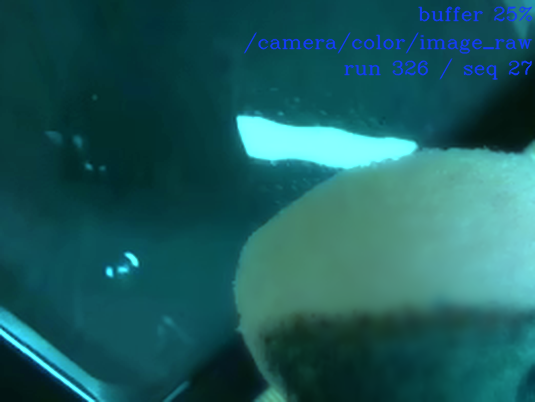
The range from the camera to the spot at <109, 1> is 249 millimetres.
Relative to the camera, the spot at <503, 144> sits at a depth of 259 millimetres.
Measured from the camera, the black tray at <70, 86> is 254 millimetres away.
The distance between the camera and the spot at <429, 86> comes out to 272 millimetres.
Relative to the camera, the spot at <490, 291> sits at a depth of 65 millimetres.
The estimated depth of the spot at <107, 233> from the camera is 269 millimetres.
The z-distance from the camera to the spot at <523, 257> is 68 millimetres.
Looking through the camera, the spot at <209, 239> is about 275 millimetres away.
